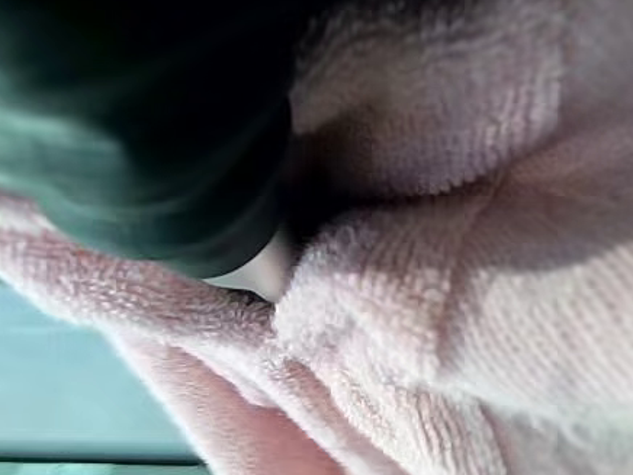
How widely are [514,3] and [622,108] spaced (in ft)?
0.079

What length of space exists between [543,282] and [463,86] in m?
0.036

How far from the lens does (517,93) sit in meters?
0.077

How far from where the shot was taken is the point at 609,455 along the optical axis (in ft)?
0.258

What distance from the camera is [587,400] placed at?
74 millimetres

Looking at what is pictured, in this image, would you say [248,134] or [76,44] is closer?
[76,44]

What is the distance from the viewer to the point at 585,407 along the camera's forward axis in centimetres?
7.5

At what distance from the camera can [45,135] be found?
68 millimetres

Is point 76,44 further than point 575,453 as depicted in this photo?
No

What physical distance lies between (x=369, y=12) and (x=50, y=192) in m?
0.058

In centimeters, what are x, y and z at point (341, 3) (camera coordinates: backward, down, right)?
(-7.4, -3.5, 0.4)

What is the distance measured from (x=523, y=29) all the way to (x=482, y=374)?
0.057 meters

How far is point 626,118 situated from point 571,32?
0.017m

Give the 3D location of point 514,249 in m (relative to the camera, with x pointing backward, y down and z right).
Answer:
(-0.080, 0.002, 0.036)

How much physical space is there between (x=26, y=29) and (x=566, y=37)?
0.239ft

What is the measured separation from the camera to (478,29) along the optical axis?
74 mm

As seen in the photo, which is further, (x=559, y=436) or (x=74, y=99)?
(x=559, y=436)

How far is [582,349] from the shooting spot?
73mm

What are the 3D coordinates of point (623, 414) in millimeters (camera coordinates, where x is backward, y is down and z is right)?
(-72, 30, 52)

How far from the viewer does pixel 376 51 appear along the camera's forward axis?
79 mm

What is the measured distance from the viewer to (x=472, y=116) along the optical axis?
0.081 meters
